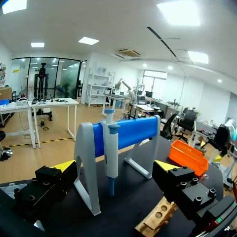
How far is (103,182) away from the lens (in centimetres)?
35.3

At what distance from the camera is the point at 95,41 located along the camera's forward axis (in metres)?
2.85

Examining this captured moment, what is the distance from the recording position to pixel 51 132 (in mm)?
1924

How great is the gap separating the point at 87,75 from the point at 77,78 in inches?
48.50

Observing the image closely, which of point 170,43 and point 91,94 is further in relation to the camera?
point 91,94

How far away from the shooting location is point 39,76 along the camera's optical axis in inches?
79.01

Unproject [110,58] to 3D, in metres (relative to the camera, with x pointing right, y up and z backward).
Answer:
(-0.353, 3.033, -4.617)

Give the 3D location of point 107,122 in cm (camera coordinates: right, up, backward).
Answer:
(-2.0, -0.8, -19.2)

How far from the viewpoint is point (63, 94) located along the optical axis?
505.4cm

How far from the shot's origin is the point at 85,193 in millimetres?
274

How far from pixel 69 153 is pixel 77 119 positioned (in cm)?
154.4

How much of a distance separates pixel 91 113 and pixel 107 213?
3575 millimetres

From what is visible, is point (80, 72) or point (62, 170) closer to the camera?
point (62, 170)

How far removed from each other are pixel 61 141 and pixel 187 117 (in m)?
3.31

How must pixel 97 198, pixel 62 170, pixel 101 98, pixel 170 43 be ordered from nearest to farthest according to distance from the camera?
1. pixel 62 170
2. pixel 97 198
3. pixel 170 43
4. pixel 101 98

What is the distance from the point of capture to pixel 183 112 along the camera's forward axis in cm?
236.5

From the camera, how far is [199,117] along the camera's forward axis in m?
3.88
